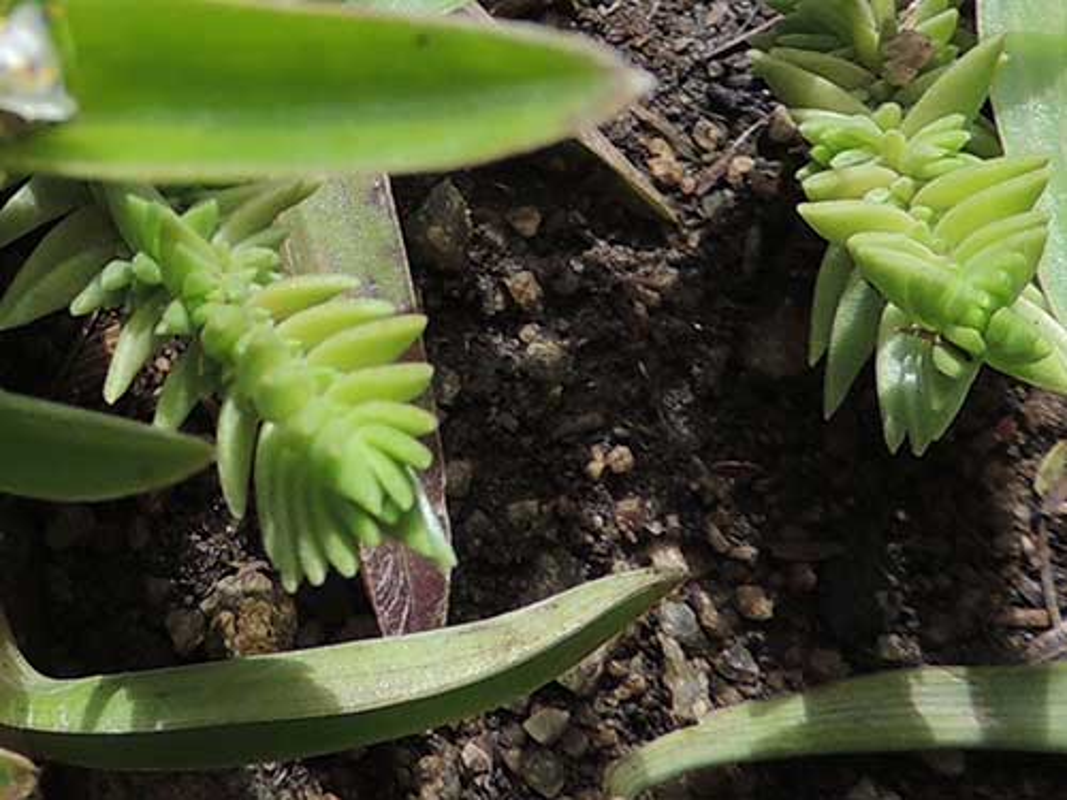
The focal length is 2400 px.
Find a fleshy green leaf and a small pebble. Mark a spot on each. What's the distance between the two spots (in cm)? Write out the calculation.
Fleshy green leaf: pixel (380, 265), depth: about 21.7 cm
Small pebble: pixel (442, 229), depth: about 23.1 cm
Gap across the image: about 0.7 cm
Depth gap = 23.1 - 21.7 = 1.4 cm
Total distance = sqrt(gap across the image^2 + depth gap^2) = sqrt(0.7^2 + 1.4^2) = 1.6 cm
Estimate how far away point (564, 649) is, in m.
0.210
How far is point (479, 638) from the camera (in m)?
0.210
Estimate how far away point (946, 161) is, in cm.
21.2
